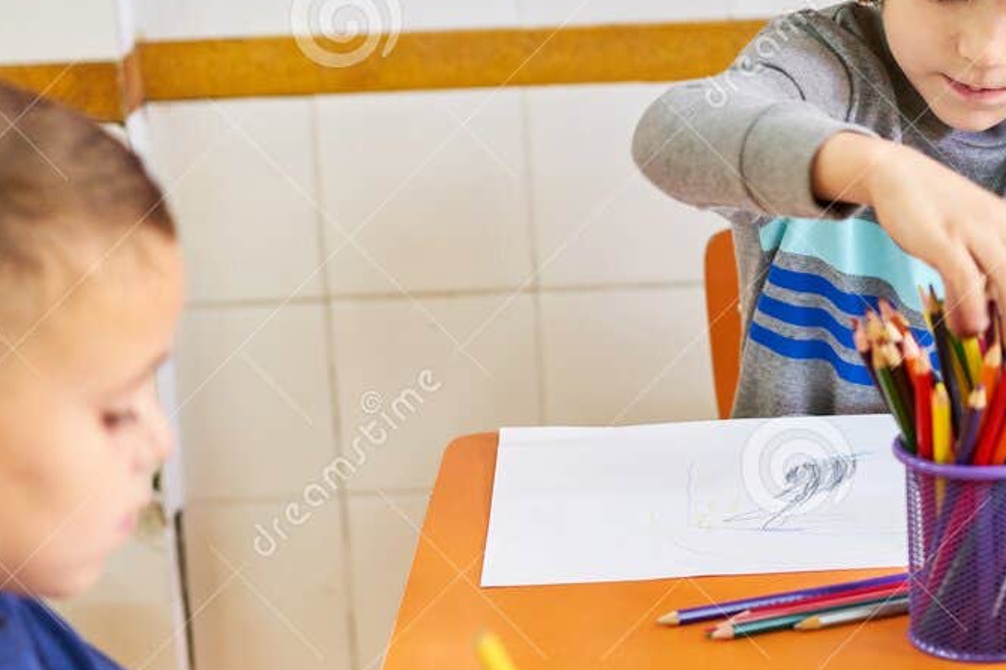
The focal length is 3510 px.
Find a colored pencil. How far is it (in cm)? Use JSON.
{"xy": [769, 600], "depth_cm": 172.7}
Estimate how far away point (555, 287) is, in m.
2.99
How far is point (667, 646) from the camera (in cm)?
168.5
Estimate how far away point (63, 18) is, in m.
2.81
